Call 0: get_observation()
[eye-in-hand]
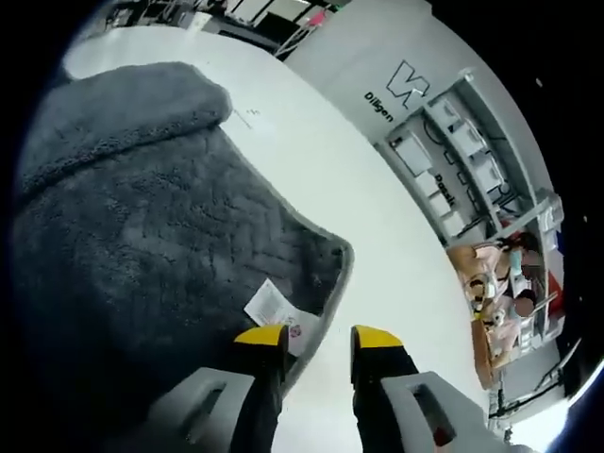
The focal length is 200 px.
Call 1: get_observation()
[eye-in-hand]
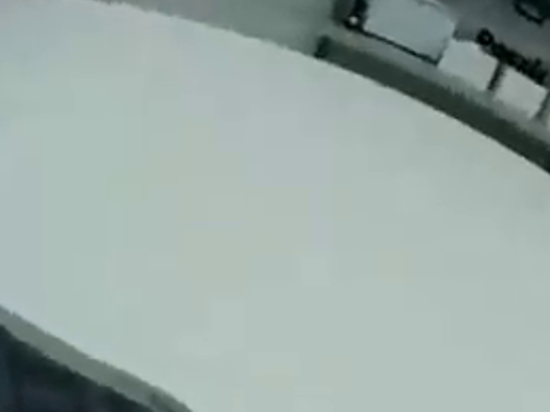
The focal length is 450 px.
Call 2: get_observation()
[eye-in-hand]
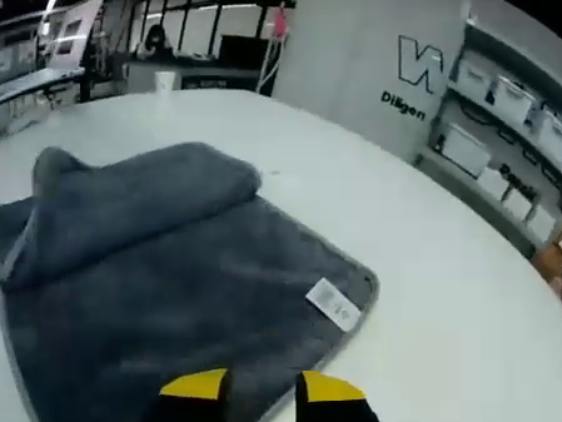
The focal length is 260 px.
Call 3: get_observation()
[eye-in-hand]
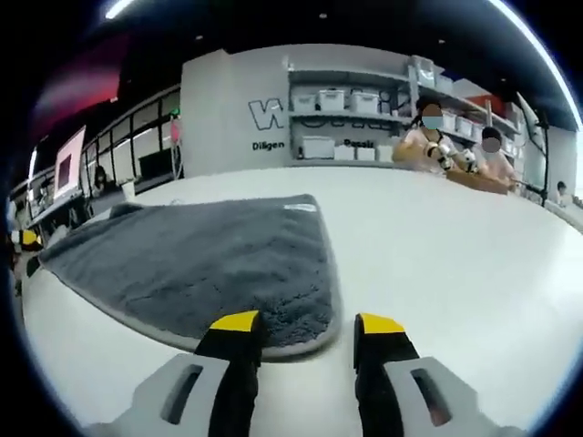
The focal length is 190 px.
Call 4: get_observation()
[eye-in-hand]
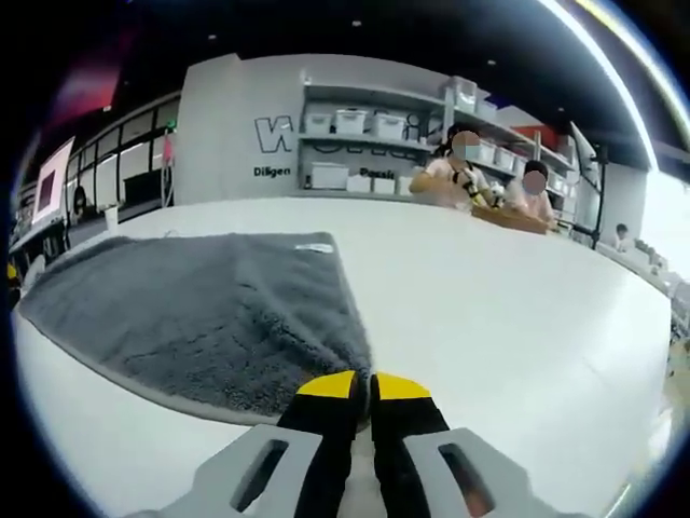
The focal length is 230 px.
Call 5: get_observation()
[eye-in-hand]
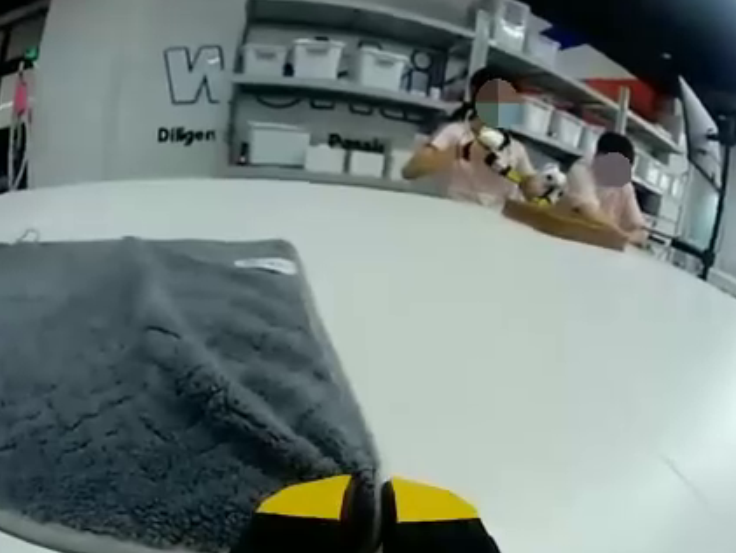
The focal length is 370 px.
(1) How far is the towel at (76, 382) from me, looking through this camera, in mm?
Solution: 131mm
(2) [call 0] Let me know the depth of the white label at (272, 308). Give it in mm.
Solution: 124mm
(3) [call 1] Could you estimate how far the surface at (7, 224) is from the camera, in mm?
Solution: 193mm
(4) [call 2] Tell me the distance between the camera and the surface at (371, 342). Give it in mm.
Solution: 220mm
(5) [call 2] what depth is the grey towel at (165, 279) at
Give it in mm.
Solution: 210mm
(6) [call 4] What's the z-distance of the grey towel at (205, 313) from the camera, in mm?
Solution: 152mm
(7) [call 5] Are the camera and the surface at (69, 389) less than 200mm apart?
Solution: yep
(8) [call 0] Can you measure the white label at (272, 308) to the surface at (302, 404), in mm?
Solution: 76mm
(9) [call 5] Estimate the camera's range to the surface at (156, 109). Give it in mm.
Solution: 2222mm
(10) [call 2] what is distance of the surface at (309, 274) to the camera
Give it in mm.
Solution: 262mm
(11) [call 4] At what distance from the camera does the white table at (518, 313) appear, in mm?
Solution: 202mm
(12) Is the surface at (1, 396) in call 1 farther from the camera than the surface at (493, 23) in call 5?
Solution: nope
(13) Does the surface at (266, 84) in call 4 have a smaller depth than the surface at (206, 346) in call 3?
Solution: nope
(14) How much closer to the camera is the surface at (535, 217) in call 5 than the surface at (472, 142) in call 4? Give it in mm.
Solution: 235mm
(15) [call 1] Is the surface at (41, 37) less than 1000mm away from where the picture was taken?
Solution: yep
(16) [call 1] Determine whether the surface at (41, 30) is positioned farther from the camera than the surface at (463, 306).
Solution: yep
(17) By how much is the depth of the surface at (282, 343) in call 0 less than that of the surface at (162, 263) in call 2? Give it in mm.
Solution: 139mm
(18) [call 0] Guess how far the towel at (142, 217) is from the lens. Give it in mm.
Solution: 90mm
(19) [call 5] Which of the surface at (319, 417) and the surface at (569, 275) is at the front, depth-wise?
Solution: the surface at (319, 417)
